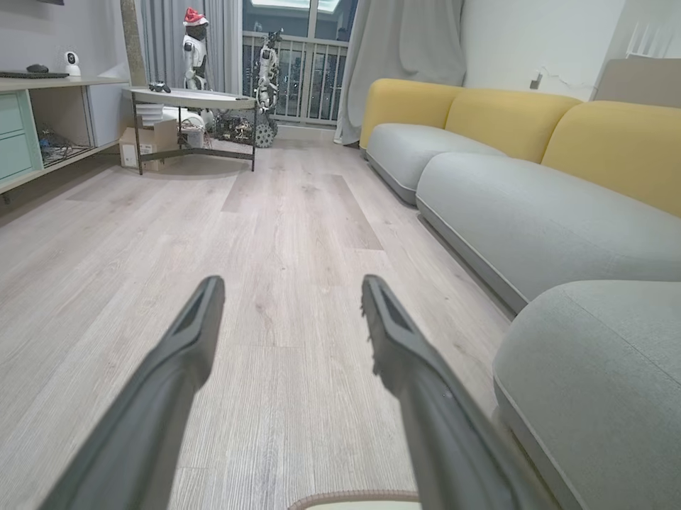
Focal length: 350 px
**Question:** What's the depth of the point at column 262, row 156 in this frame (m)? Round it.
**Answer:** Estimated at 2.7 metres.

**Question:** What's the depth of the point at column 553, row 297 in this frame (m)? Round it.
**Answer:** Estimated at 0.6 metres.

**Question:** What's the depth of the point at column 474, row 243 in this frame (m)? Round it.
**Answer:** Estimated at 1.3 metres.

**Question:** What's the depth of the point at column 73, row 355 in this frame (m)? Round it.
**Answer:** Estimated at 0.7 metres.

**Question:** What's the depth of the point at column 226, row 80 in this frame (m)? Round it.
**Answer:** Estimated at 3.2 metres.

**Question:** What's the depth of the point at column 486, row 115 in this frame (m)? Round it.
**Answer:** Estimated at 2.3 metres.

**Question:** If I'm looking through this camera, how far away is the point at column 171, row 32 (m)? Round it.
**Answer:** Close to 2.8 metres.

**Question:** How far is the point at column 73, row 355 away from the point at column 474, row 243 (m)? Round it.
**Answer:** approx 1.3 metres

